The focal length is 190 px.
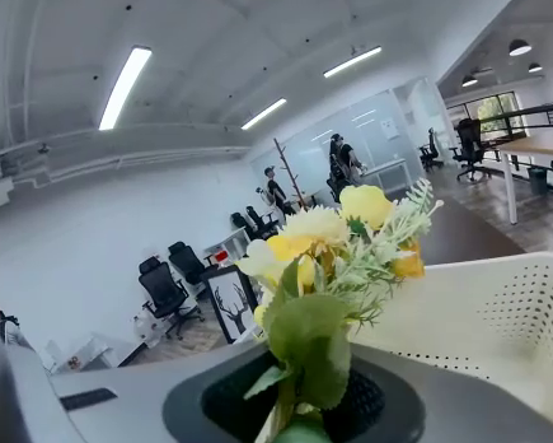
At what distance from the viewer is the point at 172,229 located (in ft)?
12.142

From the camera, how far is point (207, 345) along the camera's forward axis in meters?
1.835

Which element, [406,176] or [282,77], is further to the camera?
[282,77]

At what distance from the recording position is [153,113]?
11.536 ft

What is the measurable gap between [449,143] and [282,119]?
4.149 meters

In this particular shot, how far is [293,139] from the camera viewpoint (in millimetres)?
4995

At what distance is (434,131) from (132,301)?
6819mm

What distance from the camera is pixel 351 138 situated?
4.259 metres

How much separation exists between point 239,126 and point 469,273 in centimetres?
579.0

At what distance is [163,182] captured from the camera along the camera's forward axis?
12.710 feet

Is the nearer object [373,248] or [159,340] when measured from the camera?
[373,248]

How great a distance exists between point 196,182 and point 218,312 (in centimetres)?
455.3

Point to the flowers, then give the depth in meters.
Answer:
[324, 257], 0.103 meters

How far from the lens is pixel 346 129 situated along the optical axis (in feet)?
13.967

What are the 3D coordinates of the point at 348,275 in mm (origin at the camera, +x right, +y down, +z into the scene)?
(40, 30, 98)

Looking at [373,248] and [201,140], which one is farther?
[201,140]

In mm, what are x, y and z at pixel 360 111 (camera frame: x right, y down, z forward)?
(1874, -2622, 3985)

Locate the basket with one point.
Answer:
[506, 312]

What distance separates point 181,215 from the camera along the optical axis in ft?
12.966
